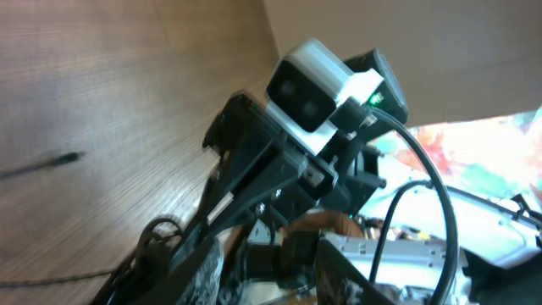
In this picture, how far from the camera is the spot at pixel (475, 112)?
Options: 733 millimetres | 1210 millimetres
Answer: 733 millimetres
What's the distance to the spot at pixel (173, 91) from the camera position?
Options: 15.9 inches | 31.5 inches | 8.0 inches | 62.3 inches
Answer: 15.9 inches
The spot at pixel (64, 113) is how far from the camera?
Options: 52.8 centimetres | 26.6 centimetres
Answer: 26.6 centimetres
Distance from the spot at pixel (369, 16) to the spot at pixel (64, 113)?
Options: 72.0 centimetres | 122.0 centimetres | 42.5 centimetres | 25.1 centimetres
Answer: 72.0 centimetres
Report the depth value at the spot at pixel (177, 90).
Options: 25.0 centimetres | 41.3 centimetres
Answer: 41.3 centimetres
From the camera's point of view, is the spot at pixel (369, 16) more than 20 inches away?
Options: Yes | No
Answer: Yes
